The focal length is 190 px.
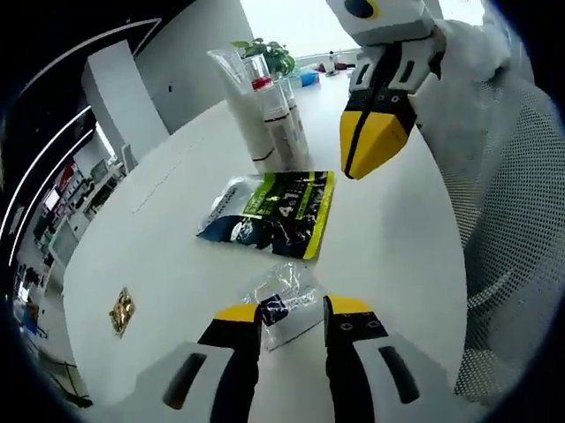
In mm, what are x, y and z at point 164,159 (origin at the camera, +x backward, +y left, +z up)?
(-575, 440, 193)

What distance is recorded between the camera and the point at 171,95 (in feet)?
7.934

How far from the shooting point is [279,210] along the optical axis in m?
0.207

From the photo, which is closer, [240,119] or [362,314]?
[362,314]

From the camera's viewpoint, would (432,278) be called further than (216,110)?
No

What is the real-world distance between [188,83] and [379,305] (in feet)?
11.159

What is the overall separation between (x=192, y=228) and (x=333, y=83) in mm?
783

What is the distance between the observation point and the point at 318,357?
102mm

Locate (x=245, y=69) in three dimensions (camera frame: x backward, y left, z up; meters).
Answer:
(-0.183, 0.048, 0.179)

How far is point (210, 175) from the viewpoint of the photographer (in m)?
0.329

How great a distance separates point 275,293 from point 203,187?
0.770 feet

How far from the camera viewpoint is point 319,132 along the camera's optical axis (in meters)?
0.320

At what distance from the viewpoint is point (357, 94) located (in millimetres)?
116

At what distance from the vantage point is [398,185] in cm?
18.4

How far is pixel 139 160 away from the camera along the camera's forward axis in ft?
6.630

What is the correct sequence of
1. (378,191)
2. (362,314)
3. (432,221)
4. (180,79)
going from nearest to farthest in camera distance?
(362,314) < (432,221) < (378,191) < (180,79)

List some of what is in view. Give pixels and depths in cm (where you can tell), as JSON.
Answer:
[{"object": "grey mesh chair", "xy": [512, 221]}, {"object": "white table", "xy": [158, 256], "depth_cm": 22.1}, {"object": "small gold packet", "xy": [121, 311]}, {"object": "tall white tube", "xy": [242, 106], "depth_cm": 18.6}, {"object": "small clear sachet", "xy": [286, 305]}, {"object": "potted plant", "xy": [273, 53], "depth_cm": 68.9}]

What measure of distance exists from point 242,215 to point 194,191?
0.499 ft
